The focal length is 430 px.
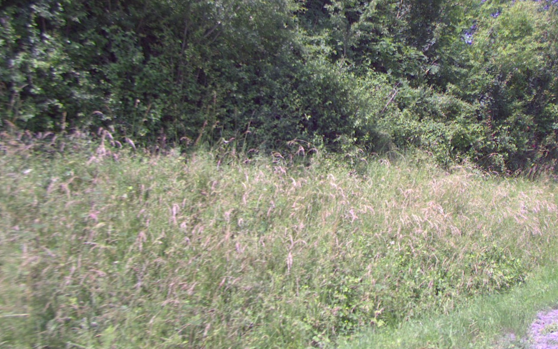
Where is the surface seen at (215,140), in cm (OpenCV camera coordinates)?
(-104, -54, 736)

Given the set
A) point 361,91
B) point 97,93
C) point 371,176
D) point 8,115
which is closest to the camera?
point 8,115

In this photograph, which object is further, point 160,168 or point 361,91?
point 361,91

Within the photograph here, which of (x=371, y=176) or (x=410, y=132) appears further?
(x=410, y=132)

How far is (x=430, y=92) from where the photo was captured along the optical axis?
1241 centimetres

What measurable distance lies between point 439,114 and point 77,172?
9.49 meters

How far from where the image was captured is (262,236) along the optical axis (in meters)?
5.13

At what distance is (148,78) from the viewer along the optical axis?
6.55 metres

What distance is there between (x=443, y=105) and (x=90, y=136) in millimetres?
8853

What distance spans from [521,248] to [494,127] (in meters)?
4.87

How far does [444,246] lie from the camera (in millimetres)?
6676

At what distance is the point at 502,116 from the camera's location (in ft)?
40.8

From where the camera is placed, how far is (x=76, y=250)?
4304 mm

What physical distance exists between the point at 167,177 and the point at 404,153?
605cm

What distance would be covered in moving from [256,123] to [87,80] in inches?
107

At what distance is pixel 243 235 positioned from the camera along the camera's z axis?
5.46 m

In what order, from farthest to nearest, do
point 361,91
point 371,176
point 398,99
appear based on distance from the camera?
point 398,99, point 361,91, point 371,176

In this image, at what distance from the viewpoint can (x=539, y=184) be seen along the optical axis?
11.3 meters

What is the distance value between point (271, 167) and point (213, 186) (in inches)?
47.8

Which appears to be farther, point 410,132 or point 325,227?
point 410,132

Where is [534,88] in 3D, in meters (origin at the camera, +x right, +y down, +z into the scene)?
(7.72, -2.50, 12.36)

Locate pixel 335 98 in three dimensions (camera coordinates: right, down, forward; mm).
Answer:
(1117, -1458, 8483)

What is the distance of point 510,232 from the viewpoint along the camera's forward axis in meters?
8.35
